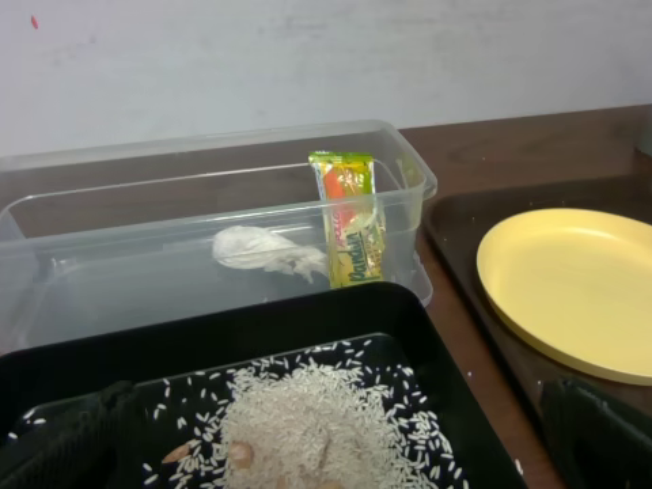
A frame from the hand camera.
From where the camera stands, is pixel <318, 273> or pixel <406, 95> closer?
pixel <318, 273>
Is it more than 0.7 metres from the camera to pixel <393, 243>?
no
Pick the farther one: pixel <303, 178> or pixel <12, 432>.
pixel <303, 178>
